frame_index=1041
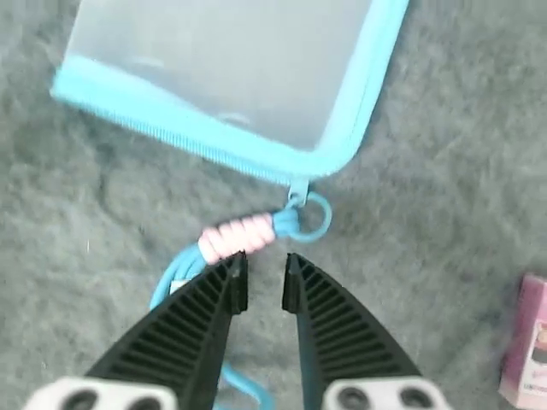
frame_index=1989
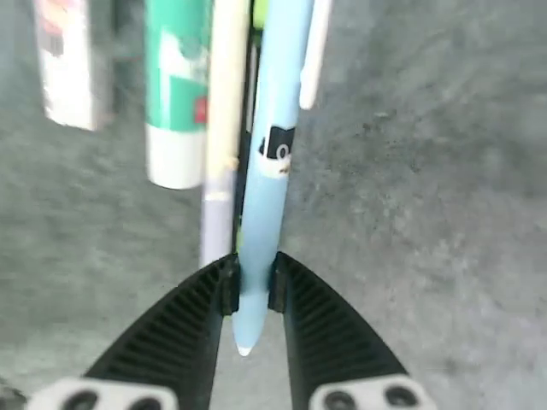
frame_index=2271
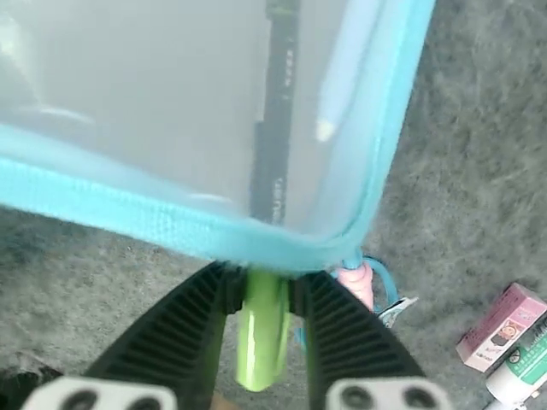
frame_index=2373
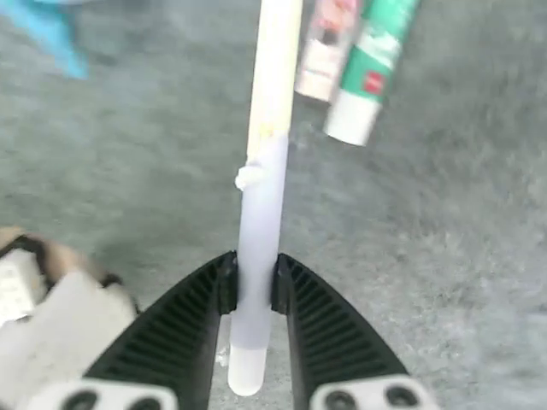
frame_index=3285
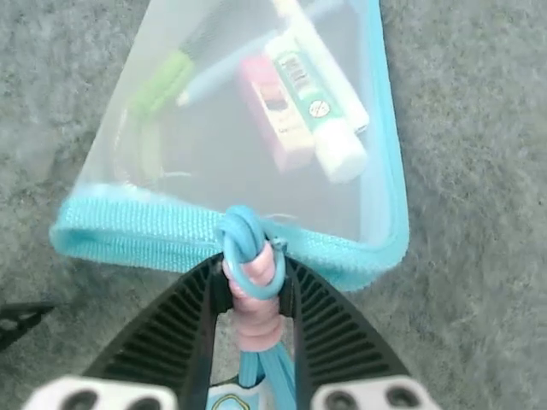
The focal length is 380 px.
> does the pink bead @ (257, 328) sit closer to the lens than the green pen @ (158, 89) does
Yes
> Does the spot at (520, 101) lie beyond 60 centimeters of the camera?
No
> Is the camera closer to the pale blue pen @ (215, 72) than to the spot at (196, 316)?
No
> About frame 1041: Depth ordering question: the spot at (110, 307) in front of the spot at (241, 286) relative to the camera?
No
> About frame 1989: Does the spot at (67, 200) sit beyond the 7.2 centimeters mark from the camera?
Yes
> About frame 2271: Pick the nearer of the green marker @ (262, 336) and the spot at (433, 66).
The green marker @ (262, 336)
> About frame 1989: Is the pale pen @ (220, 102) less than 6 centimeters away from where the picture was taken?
No
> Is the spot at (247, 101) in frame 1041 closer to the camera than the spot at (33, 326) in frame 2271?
Yes
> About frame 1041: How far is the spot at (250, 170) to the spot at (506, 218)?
Roughly 12 centimeters
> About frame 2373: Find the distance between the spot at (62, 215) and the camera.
Roughly 22 centimeters
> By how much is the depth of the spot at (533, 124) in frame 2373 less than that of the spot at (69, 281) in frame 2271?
3 centimeters
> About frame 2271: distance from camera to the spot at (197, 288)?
Roughly 11 centimeters
